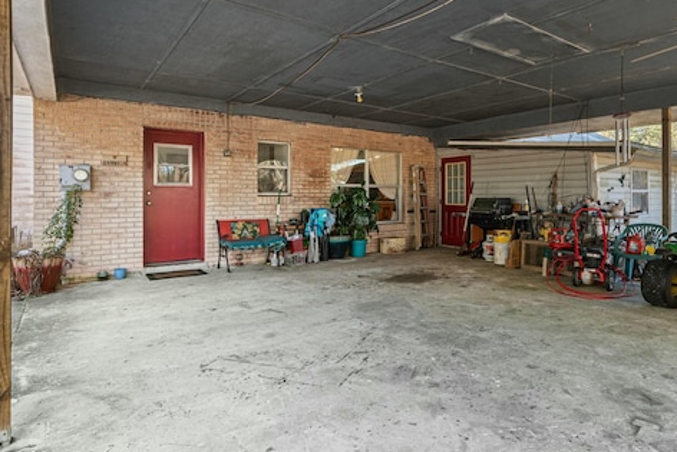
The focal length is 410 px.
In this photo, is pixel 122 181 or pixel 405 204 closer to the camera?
pixel 122 181

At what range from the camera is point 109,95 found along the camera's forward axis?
6.38m

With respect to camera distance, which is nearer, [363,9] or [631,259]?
[363,9]

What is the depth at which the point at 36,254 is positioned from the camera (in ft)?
18.0

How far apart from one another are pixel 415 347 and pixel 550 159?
611 centimetres

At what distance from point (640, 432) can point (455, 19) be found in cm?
335

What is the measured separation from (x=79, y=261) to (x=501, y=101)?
685cm

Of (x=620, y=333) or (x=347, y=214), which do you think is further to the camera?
(x=347, y=214)

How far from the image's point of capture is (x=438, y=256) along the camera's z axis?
837cm

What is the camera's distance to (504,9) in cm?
331

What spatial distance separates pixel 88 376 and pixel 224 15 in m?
3.06

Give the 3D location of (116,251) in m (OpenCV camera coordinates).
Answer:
(-3.22, 0.36, 6.60)

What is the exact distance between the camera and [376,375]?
2915mm

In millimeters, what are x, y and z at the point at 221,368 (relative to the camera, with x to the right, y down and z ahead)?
(-812, 1007, 3149)

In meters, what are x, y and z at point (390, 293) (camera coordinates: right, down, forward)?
(0.68, 0.84, 5.21)

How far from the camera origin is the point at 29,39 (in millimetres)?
4058

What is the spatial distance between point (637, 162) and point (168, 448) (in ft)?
31.1

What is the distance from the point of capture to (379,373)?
9.63 ft

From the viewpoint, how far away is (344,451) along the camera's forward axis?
82.4 inches

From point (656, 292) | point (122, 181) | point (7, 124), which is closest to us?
point (7, 124)

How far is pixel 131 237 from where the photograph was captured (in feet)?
21.9

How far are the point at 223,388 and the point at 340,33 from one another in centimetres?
329

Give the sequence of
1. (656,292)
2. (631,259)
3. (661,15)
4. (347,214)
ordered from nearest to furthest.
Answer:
(661,15)
(656,292)
(631,259)
(347,214)
